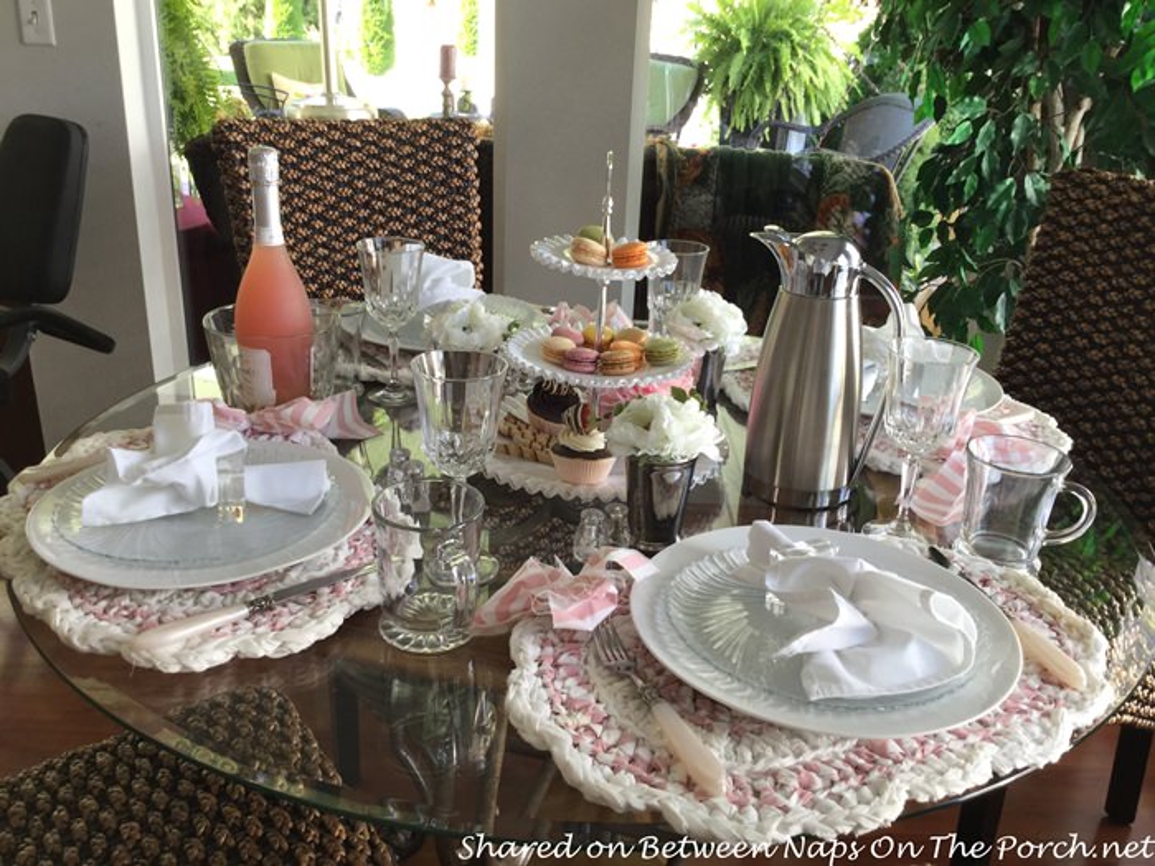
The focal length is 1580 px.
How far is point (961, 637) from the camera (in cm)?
117.2
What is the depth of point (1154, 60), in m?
2.255
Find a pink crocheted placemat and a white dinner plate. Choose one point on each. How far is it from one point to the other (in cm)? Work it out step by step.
Pink crocheted placemat: pixel (789, 756), depth ≈ 111.3 cm
White dinner plate: pixel (839, 715), depth ≈ 113.3 cm
Gap in the image plane ≈ 4.6 cm
Depth gap = 113.3 − 111.3 = 2.0 cm
Total distance = √(gap in the image plane² + depth gap²) = √(4.6² + 2.0²) = 5.0 cm
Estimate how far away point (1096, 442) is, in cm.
186.3
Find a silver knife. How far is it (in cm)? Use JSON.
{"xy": [235, 612], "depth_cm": 123.5}
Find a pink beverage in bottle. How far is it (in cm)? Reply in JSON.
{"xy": [271, 302], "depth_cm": 160.1}
